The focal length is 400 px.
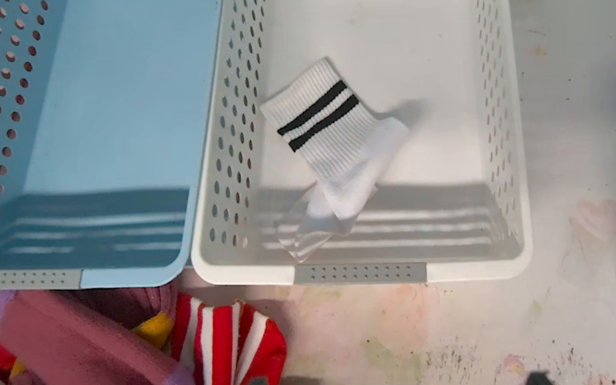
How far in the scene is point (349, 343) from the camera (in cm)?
32.0

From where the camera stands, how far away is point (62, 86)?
0.423m

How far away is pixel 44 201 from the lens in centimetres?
39.9

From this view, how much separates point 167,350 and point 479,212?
0.264m

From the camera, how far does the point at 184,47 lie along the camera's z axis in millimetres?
406

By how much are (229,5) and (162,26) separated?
0.435 ft

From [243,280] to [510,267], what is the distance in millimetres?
163

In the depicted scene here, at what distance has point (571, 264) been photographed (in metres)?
0.290

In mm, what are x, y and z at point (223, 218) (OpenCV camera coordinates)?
(-55, 16, 301)

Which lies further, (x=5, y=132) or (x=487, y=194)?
(x=5, y=132)

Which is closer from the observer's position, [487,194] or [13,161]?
[487,194]

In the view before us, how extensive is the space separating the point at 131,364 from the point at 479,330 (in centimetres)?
25.0

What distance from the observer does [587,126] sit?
0.307 meters

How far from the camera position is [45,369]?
32.0 centimetres

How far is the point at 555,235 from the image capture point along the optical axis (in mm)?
297

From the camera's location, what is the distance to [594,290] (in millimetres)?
282

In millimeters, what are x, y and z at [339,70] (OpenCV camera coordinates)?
(31, -105, 366)

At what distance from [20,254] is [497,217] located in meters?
0.395

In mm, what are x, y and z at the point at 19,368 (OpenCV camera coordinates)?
(-211, 122, 362)

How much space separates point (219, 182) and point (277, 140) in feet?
0.276

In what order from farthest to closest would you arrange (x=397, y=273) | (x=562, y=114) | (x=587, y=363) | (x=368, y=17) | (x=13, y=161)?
(x=13, y=161) → (x=368, y=17) → (x=562, y=114) → (x=587, y=363) → (x=397, y=273)

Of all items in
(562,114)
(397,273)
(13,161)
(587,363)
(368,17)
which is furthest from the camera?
(13,161)

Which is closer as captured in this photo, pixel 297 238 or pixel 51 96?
pixel 297 238
